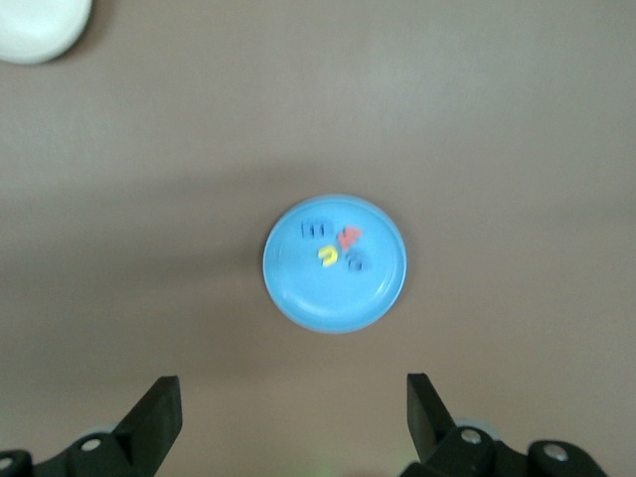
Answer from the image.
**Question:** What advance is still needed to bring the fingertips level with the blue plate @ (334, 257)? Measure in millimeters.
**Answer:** 380

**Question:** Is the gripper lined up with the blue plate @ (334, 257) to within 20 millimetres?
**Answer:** no

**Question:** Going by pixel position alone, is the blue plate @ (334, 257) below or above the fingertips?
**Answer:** above

